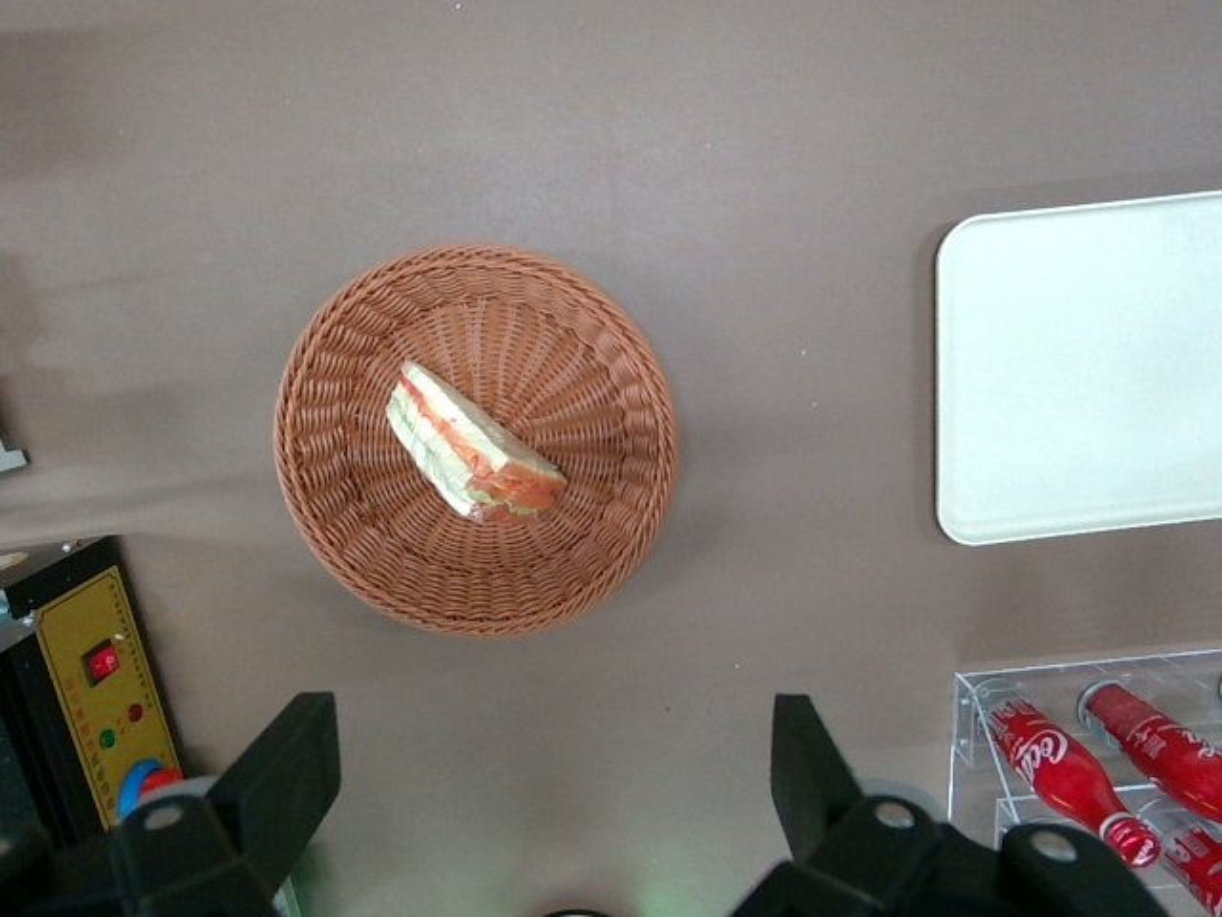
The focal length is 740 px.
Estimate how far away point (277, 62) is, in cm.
52.5
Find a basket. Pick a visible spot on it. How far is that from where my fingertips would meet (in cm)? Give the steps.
Where the fingertips would meet: at (561, 705), depth ≈ 16.3 cm
Basket: at (520, 333), depth ≈ 56.4 cm
Forward = object depth - fingertip depth = 56.4 - 16.3 = 40.1 cm
Right of the fingertips ≈ -6.1 cm
Down from the fingertips ≈ -15.5 cm
Distance = √(forward² + right² + down²) = √(40.1² + (-6.1)² + (-15.5)²) = 43.4 cm
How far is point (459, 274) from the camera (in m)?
0.524
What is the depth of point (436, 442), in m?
0.504
